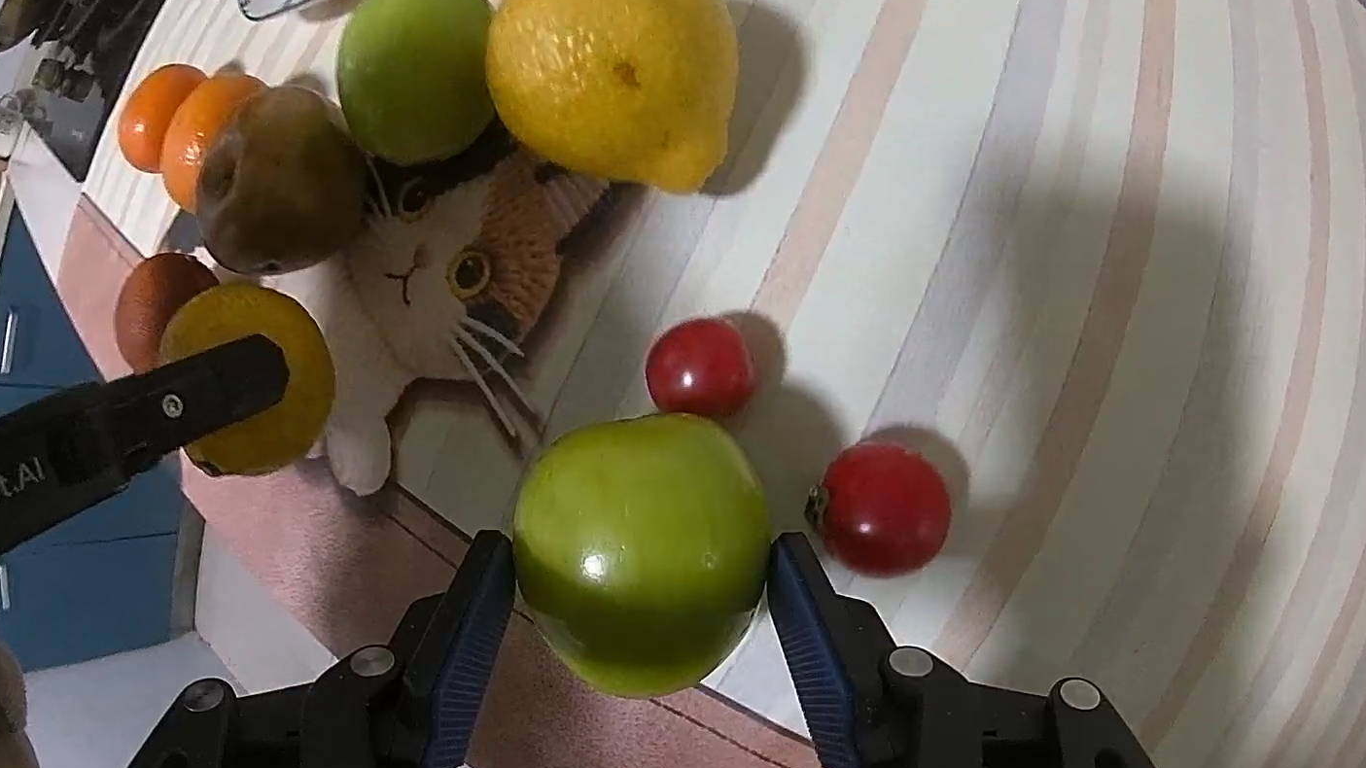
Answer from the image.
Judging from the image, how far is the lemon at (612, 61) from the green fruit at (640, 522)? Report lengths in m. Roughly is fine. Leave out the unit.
0.09

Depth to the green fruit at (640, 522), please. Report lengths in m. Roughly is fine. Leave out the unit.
0.10

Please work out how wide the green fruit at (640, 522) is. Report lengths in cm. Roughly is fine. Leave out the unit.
5

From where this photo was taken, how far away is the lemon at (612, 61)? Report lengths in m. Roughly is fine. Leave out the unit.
0.11

